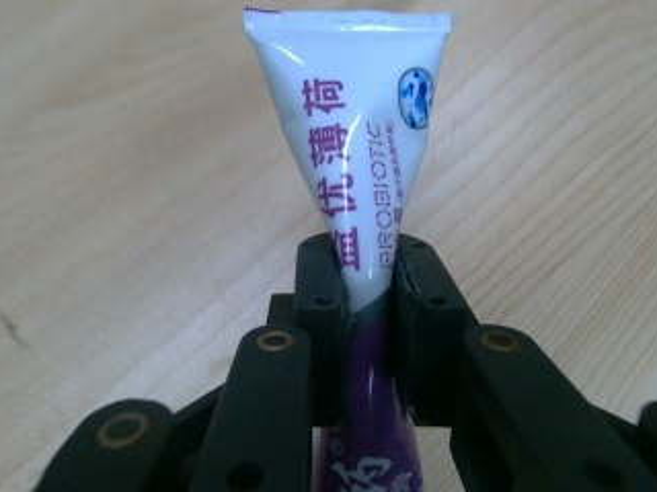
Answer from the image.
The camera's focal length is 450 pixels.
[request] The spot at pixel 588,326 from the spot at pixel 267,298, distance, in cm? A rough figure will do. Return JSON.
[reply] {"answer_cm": 12}
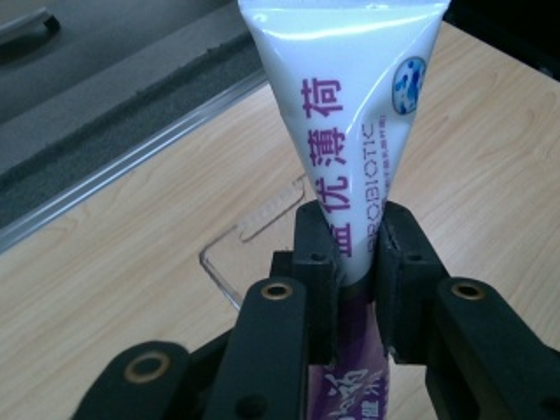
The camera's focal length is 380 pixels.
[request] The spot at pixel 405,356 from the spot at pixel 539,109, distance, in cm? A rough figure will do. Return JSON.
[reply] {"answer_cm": 43}
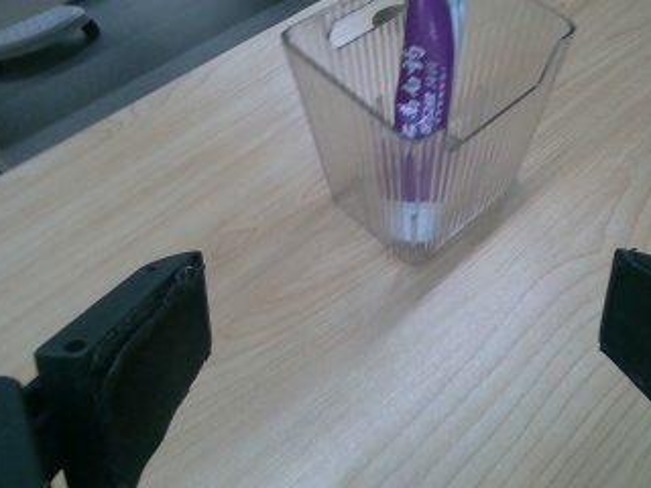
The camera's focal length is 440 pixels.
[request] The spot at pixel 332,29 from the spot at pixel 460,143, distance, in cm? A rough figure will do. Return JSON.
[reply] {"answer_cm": 9}
